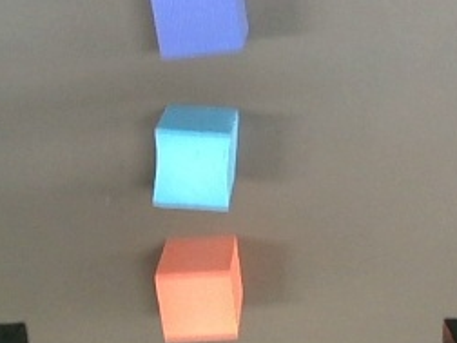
(1) Tell me the width of the orange block near 196,276 in the real world.
Solution: 6.8 centimetres
(2) What distance is the orange block near 196,276 from the camera at?
Solution: 56.4 centimetres
(3) How wide is the blue block near 196,137 where the fingers would close on it?
Solution: 5.9 centimetres
(4) How distant is the blue block near 196,137 from the orange block near 196,276?
Solution: 12.1 centimetres
